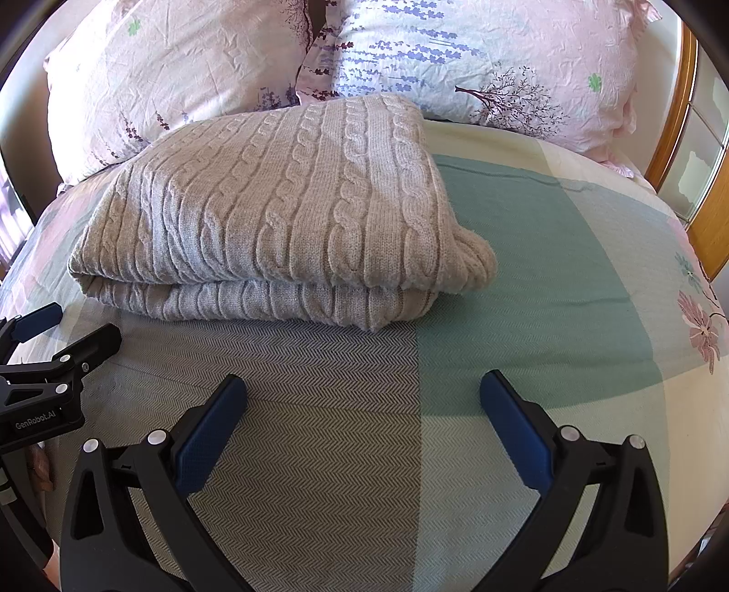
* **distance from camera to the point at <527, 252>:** 15 cm.
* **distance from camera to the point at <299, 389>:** 11 cm.
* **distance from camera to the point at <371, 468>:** 9 cm.
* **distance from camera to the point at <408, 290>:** 11 cm.
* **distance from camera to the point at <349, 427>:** 10 cm.
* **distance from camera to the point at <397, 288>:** 10 cm.
